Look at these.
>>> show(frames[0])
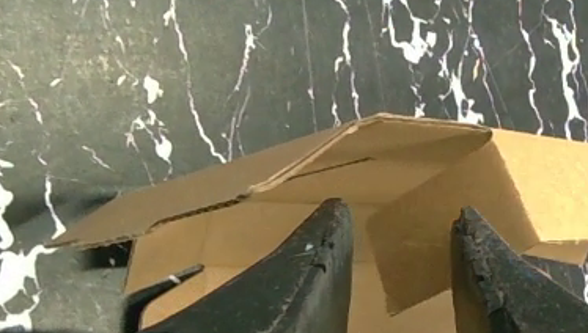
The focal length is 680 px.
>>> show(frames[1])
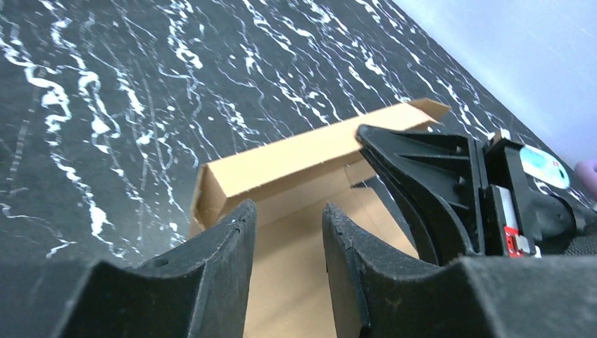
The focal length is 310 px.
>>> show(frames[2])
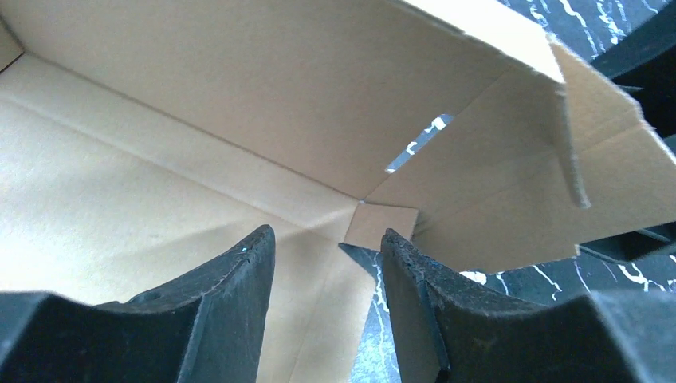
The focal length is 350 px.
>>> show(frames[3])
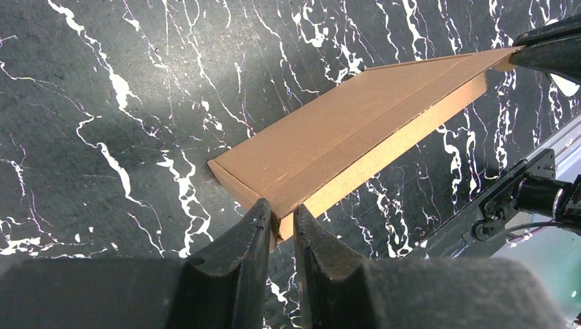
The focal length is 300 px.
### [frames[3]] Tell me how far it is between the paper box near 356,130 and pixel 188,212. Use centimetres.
17.4 cm

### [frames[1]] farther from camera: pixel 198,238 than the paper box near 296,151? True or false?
false

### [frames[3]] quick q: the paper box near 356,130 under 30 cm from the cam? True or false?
true

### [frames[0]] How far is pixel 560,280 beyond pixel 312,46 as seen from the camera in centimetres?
10.3 cm

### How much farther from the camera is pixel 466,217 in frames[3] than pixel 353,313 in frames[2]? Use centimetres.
28.2 cm

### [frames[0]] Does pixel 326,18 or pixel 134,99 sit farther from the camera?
pixel 326,18

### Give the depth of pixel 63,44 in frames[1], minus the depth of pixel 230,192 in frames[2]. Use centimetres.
18.6 cm

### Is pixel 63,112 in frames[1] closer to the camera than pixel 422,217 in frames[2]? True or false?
false

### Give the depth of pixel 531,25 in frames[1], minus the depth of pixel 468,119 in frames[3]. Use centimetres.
14.4 cm

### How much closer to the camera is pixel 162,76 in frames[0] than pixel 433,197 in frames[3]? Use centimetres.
16.7 cm

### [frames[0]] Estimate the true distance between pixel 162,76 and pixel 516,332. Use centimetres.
20.1 cm

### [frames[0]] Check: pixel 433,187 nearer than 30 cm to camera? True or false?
true

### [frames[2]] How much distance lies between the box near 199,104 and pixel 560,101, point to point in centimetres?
15.2 cm

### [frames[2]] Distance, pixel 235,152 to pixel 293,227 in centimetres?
5.4 cm

